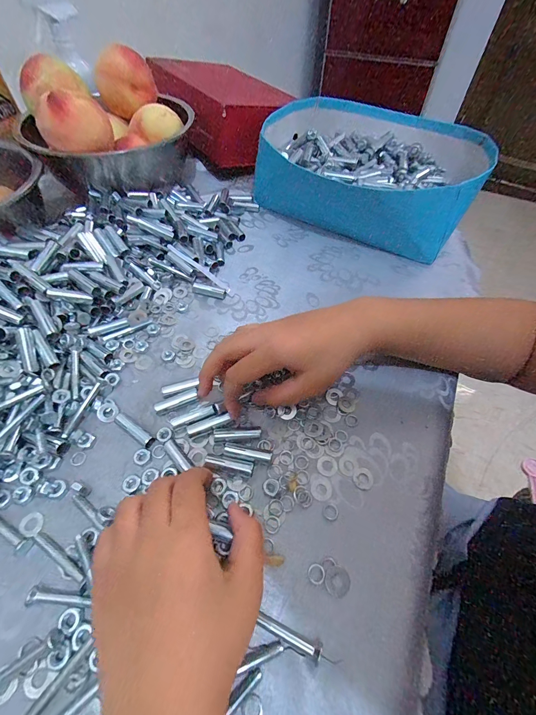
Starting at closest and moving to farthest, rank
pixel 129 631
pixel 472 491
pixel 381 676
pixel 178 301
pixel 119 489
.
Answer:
pixel 129 631 → pixel 381 676 → pixel 119 489 → pixel 178 301 → pixel 472 491

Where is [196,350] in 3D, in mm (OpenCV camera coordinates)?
(-73, -7, 318)

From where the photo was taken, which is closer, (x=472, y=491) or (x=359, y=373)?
(x=359, y=373)

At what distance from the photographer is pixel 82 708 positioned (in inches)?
6.75

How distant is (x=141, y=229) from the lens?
36.9 cm

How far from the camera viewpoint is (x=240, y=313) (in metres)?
0.35

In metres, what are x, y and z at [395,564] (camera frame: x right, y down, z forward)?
(0.089, 0.144, 0.217)

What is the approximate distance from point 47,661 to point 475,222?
2.224ft

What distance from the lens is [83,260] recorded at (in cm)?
33.4

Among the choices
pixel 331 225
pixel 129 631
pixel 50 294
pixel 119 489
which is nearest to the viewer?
pixel 129 631

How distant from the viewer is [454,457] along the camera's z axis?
1.06 m

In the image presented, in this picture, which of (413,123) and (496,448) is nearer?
(413,123)

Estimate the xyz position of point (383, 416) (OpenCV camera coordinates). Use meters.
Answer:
(0.104, 0.053, 0.279)

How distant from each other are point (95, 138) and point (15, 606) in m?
0.46

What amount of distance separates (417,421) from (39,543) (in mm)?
307

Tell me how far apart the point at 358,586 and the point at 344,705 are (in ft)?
0.19

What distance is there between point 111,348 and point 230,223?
9.62 inches

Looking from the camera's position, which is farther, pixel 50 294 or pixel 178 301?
pixel 178 301

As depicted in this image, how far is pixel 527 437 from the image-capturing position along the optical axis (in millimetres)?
1070

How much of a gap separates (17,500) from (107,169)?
1.296 ft

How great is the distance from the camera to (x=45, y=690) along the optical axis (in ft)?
0.57

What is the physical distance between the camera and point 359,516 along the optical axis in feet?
0.76

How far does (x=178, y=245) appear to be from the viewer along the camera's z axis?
14.95 inches
